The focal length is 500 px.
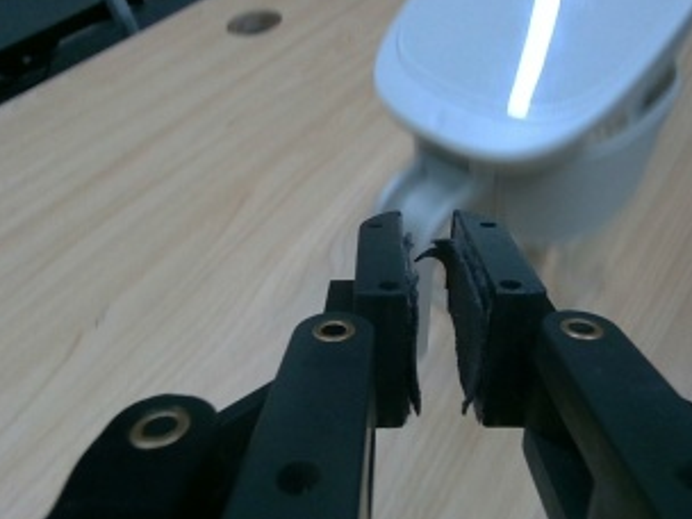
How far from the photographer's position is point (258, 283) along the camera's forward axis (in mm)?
251

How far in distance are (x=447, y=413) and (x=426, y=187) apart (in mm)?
99

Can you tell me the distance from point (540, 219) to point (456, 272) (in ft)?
0.186

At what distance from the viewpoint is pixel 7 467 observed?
208 mm

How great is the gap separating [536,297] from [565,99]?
6.4 centimetres

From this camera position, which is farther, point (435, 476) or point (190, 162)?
point (190, 162)

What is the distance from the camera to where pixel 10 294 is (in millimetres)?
271

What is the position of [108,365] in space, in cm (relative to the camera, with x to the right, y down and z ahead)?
(-10.7, 4.8, 23.3)

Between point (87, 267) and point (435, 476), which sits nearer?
point (435, 476)

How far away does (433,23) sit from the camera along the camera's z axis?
0.145 metres

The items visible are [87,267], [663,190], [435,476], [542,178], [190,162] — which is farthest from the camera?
[190,162]

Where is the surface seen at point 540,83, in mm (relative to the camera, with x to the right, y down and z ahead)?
(50, -45, 122)

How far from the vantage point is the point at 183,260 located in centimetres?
26.9

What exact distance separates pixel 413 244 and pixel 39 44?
222.8 cm

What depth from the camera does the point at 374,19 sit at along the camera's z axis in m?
0.421

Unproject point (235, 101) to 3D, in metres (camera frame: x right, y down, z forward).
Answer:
(-0.079, -0.115, 0.367)

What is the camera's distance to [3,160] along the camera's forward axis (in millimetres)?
356

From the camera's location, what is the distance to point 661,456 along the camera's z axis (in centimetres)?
5.0

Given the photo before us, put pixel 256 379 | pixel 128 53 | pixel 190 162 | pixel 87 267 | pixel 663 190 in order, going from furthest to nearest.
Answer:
pixel 128 53
pixel 190 162
pixel 87 267
pixel 663 190
pixel 256 379

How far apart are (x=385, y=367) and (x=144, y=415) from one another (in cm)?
3.8

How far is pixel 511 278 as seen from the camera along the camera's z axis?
0.084 meters

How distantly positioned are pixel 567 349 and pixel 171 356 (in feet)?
0.651

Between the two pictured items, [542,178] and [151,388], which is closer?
[542,178]
